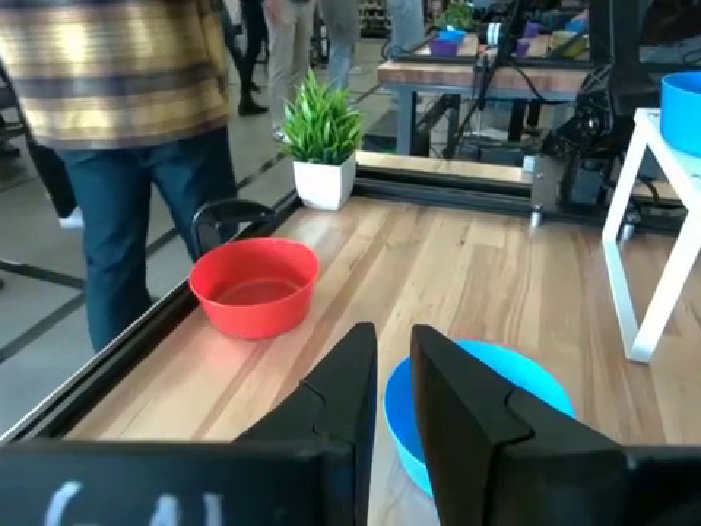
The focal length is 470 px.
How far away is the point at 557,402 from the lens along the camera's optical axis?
30.6 centimetres

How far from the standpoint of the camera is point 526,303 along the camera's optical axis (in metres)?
0.473

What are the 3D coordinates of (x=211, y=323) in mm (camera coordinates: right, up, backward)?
(-133, -58, -454)

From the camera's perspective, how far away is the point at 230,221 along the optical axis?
0.592 m

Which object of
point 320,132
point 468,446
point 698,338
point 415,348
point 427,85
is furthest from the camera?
point 427,85

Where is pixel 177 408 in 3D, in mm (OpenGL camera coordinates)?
(-134, -113, -367)

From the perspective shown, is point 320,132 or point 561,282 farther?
point 320,132

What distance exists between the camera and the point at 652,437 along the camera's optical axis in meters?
0.330

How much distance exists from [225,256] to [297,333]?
115 millimetres

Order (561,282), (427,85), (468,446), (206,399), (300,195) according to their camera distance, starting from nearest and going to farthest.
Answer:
(468,446)
(206,399)
(561,282)
(300,195)
(427,85)

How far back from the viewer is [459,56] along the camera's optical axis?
169.4cm

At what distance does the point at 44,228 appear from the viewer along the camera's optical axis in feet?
8.081

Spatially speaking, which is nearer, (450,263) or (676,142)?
(676,142)

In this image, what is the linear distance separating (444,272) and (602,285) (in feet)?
0.543

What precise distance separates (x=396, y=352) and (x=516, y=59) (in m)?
1.499

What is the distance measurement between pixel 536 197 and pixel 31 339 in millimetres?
1810

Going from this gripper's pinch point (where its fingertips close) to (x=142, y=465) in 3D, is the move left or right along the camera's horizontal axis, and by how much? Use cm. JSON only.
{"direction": "left", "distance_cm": 2.7}

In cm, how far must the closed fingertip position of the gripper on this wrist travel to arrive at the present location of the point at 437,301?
37.8

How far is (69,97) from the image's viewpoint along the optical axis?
77.6cm

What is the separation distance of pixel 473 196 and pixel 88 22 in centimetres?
63.9

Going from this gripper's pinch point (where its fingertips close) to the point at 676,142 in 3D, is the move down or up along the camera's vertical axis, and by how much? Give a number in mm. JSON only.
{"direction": "up", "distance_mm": 117}

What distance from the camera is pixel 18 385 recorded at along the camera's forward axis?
4.980ft

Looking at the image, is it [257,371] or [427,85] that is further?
[427,85]

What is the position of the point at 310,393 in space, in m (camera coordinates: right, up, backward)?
(-0.006, -0.019, -0.070)

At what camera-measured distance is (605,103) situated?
0.522 metres

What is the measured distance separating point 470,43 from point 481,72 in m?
0.396

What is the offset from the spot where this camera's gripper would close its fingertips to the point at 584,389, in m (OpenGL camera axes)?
(0.176, -0.080, -0.262)
